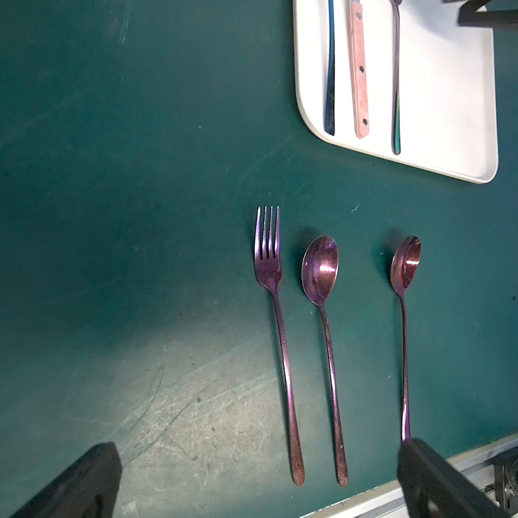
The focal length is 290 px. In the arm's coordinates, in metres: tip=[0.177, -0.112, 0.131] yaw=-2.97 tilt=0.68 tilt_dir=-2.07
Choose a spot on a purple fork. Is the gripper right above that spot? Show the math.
Purple fork: at (266, 243)
Going straight down, the gripper lands at: (182, 356)
Gap right in the picture: about 0.065 m
Gap up in the picture: about 0.077 m
Picture right, in the arm's axes = (cos(yaw), sin(yaw)) = (cos(-2.97), sin(-2.97)) = (-0.985, -0.171)
Picture up, in the arm's axes = (-sin(yaw), cos(yaw)) = (0.171, -0.985)
Move = gap right * picture right + gap up * picture up = 0.065 * (-0.985, -0.171) + 0.077 * (0.171, -0.985) = (-0.051, -0.087) m
Target = tip + move = (0.177, -0.112) + (-0.051, -0.087) = (0.126, -0.199) m
Length of the move = sqrt((-0.051)^2 + (-0.087)^2) = 0.101 m
Lined up (within 0.02 m)? 0.101 >= 0.02, so no
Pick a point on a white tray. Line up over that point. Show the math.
White tray: at (447, 60)
Going straight down, the gripper lands at: (182, 356)
Gap right in the picture: about 0.302 m
Gap up in the picture: about 0.292 m
Picture right, in the arm's axes = (cos(yaw), sin(yaw)) = (cos(-2.97), sin(-2.97)) = (-0.985, -0.171)
Picture up, in the arm's axes = (-sin(yaw), cos(yaw)) = (0.171, -0.985)
Move = gap right * picture right + gap up * picture up = 0.302 * (-0.985, -0.171) + 0.292 * (0.171, -0.985) = (-0.248, -0.339) m
Target = tip + move = (0.177, -0.112) + (-0.248, -0.339) = (-0.071, -0.451) m
Length of the move = sqrt((-0.248)^2 + (-0.339)^2) = 0.420 m
Lined up before moving (within 0.02 m)? 0.420 >= 0.02, so no
